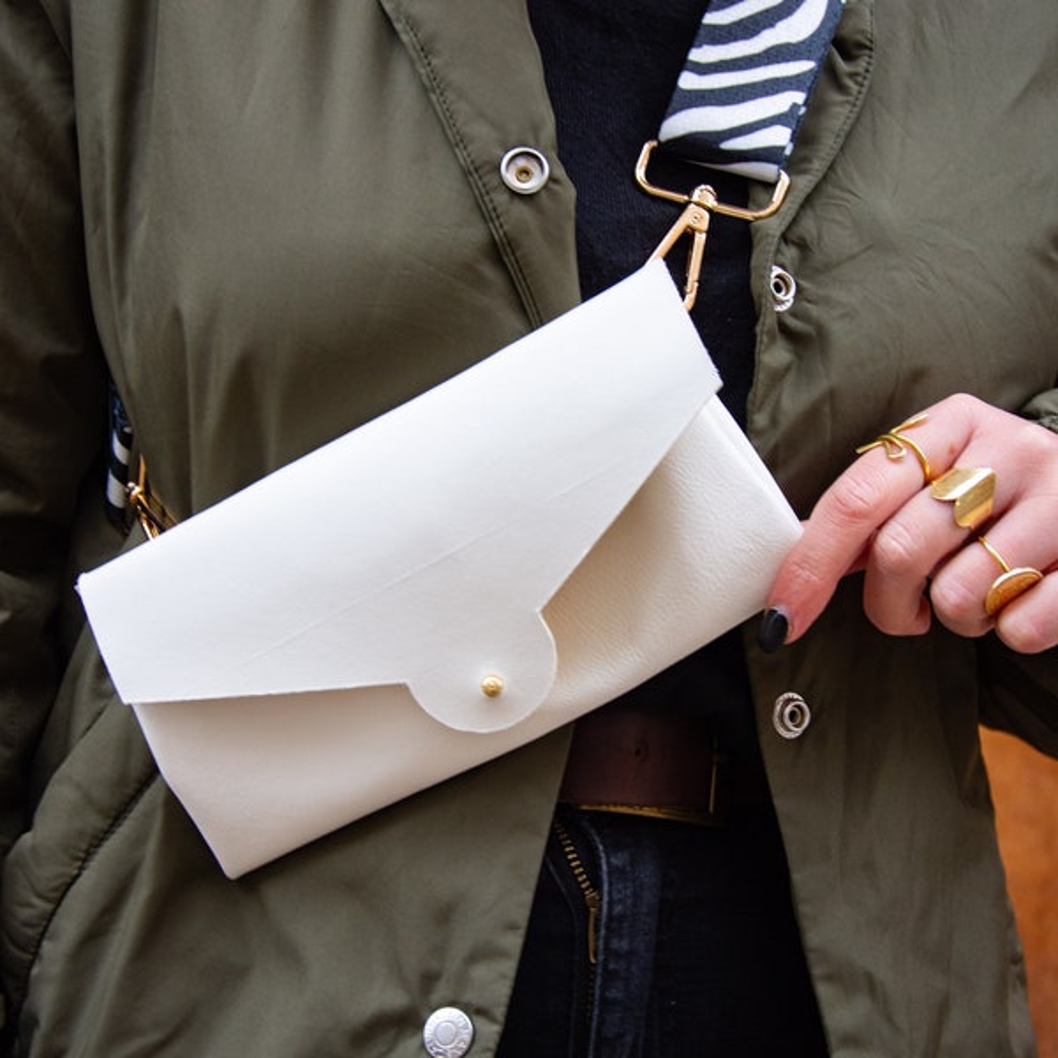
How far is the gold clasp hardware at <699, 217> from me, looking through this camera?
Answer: approx. 0.584 metres
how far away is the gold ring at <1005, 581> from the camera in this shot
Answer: approx. 0.547 metres
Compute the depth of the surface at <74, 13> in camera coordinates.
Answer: approx. 0.568 metres
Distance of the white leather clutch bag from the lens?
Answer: approx. 0.533 metres
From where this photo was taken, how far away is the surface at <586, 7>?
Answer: approx. 0.607 metres
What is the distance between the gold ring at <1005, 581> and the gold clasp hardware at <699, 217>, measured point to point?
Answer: approx. 0.150 metres
